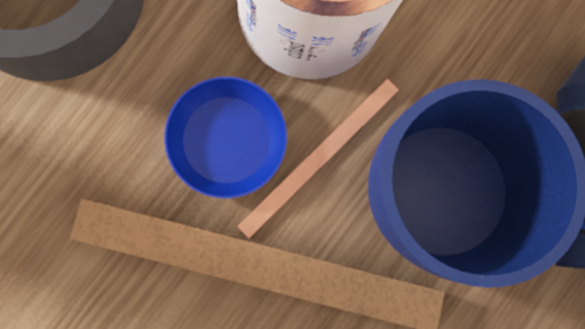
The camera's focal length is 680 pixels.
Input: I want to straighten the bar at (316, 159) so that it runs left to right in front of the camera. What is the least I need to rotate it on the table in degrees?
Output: 45 deg.
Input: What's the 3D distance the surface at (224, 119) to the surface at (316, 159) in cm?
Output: 5.0cm.
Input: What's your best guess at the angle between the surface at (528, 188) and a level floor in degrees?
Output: 82 deg.
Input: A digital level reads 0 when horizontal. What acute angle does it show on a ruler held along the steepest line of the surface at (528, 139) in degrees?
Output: 86 deg.
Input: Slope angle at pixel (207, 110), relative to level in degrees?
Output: 1 deg.
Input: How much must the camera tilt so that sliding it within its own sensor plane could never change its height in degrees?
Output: 7 deg.
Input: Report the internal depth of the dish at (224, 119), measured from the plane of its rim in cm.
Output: 1.1cm.
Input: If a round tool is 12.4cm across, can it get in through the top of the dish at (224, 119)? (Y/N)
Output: N.
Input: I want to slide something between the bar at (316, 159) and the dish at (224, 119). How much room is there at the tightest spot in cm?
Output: 0.9cm.
